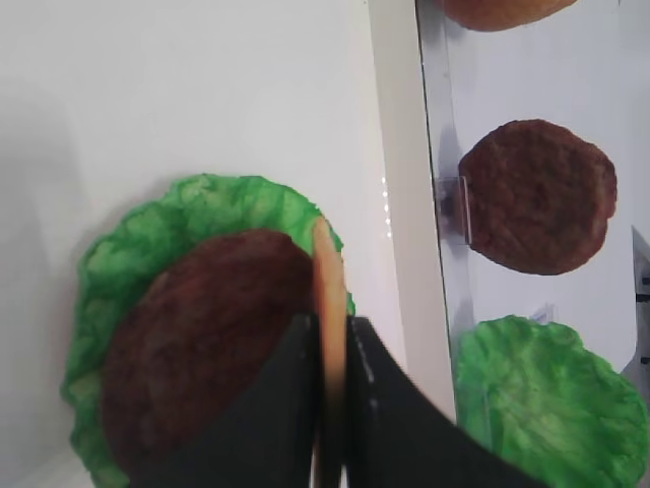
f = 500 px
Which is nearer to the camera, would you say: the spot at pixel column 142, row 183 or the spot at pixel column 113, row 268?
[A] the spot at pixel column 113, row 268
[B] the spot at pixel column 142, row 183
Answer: [A] the spot at pixel column 113, row 268
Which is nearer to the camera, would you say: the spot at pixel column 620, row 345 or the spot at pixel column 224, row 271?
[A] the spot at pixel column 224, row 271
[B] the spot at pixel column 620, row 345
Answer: [A] the spot at pixel column 224, row 271
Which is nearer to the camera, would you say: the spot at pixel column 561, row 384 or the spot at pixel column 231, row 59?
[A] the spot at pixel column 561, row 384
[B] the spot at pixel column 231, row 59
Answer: [B] the spot at pixel column 231, row 59
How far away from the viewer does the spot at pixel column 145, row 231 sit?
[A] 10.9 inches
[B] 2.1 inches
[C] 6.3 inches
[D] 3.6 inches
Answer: [C] 6.3 inches
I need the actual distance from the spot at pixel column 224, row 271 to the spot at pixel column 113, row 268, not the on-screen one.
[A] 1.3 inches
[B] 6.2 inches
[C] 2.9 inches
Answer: [A] 1.3 inches
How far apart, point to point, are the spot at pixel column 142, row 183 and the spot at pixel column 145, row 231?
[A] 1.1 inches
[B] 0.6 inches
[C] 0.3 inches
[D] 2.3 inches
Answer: [A] 1.1 inches
